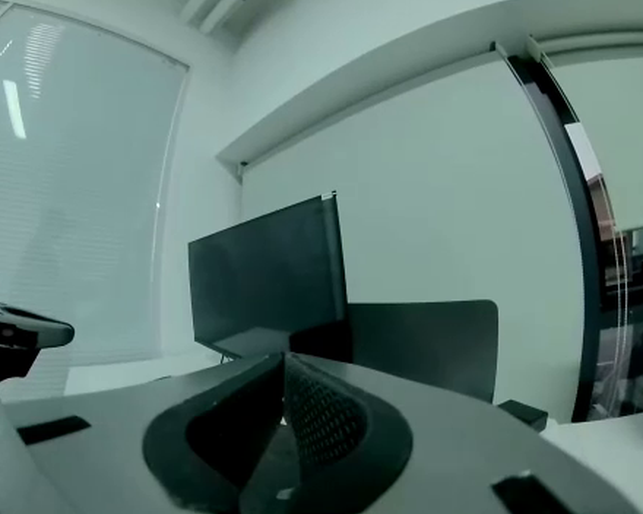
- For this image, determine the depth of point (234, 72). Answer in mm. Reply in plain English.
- In camera coordinates, point (234, 72) has a depth of 1111 millimeters.
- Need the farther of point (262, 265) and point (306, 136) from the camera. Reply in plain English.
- Of point (262, 265) and point (306, 136), the camera is farther from point (306, 136).
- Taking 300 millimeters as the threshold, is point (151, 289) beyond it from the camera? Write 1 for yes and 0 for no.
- 1
